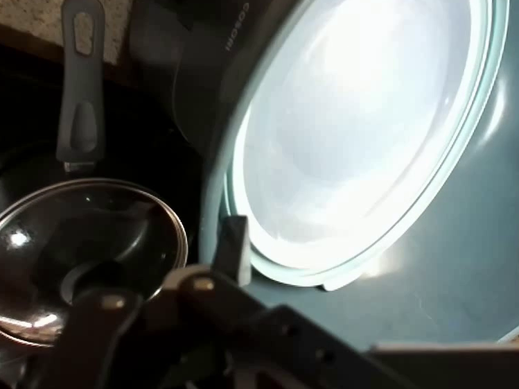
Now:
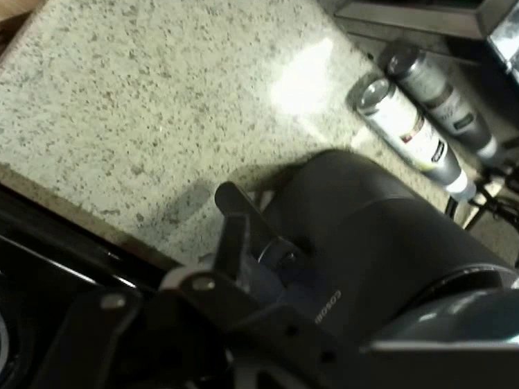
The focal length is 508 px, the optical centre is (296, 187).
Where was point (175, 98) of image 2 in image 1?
out of view
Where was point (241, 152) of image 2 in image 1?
out of view
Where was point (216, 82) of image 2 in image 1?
out of view
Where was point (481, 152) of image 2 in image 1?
out of view
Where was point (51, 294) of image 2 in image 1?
out of view
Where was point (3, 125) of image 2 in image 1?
out of view
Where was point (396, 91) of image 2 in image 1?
out of view
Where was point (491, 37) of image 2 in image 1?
out of view
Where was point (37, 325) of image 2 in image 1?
out of view
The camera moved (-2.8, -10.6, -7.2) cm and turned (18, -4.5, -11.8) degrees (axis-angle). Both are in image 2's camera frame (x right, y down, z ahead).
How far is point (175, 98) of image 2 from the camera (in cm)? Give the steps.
Same point in image 1: out of view, so can't triangulate
Depth by eye ≈ 56.0 cm
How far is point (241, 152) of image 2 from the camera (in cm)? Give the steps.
Same point in image 1: out of view, so can't triangulate
Depth by eye ≈ 60.7 cm
